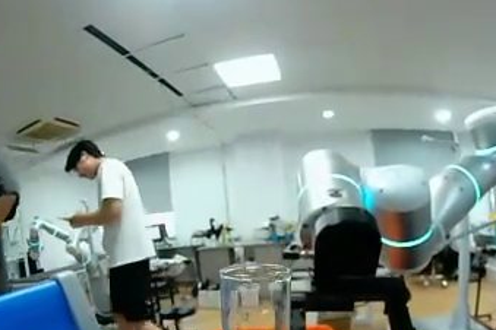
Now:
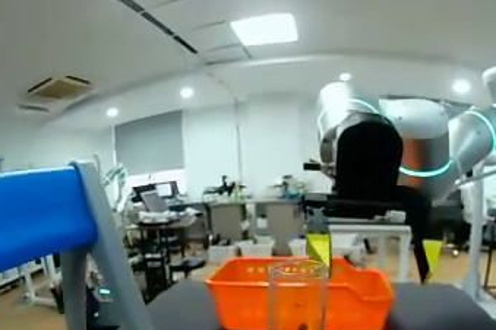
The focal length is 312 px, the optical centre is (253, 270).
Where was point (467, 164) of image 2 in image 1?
[449, 225]
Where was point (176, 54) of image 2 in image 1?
[161, 97]
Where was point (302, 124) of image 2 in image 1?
[286, 164]
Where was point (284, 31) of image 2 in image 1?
[267, 71]
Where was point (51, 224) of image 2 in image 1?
out of view
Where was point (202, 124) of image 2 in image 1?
[189, 166]
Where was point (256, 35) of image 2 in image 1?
[240, 77]
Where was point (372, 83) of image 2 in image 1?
[355, 118]
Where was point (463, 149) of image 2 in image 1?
[445, 210]
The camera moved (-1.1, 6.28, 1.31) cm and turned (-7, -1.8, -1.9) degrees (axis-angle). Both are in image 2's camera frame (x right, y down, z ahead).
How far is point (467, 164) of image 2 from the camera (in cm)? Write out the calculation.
Same point in image 1: (449, 225)
Lens distortion: too large to triangulate
Estimated depth ≈ 42.6 cm
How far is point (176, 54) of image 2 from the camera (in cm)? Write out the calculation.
Same point in image 1: (161, 97)
Lens distortion: too large to triangulate
Estimated depth ≈ 289.3 cm
